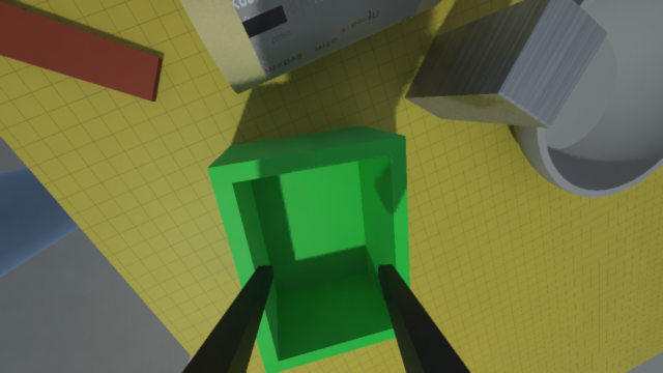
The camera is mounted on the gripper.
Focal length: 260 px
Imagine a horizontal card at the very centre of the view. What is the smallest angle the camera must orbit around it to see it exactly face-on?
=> 21 degrees
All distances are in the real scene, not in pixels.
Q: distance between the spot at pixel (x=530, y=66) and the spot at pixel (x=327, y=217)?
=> 123 mm
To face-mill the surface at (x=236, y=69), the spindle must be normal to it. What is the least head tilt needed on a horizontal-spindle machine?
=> 41 degrees
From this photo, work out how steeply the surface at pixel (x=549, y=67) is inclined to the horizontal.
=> 0 degrees
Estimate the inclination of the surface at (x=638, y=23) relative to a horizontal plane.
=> 50 degrees
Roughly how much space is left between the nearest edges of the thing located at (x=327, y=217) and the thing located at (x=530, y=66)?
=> 31 mm
